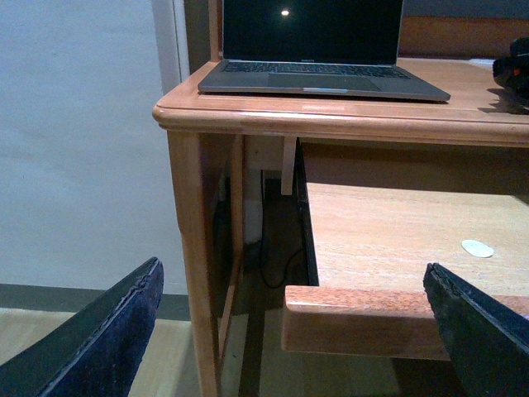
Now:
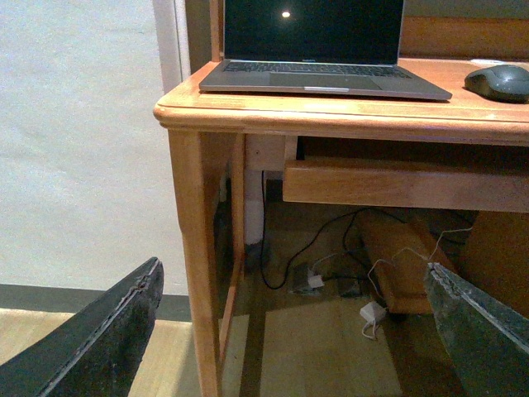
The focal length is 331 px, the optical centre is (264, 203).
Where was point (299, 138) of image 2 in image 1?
[298, 139]
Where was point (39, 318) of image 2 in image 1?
[38, 317]
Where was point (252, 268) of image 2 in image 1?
[251, 267]
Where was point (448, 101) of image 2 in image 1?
[446, 102]
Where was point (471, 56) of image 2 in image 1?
[470, 56]
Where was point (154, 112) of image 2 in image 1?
[153, 113]
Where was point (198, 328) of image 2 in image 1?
[198, 327]
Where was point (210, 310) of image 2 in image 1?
[209, 309]
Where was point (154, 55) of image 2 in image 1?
[153, 55]
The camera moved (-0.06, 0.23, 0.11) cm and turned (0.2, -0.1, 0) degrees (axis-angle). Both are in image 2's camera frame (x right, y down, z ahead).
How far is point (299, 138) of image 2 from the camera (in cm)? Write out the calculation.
Same point in image 1: (298, 139)
Lens distortion: small
Corrected for the turn = (298, 139) rotated by (-0.2, 0.1, 0) degrees = (299, 140)
Disparity in y = 140 − 138 = 2 px, too small to triangulate
Depth by eye ≈ 37.9 cm
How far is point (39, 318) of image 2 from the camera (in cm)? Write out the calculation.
Same point in image 1: (38, 317)
Lens distortion: small
Corrected for the turn = (38, 317) rotated by (-0.2, 0.1, 0) degrees = (39, 318)
Disparity in x = 39 − 39 = 0 px, too small to triangulate
Depth by eye ≈ 94.2 cm
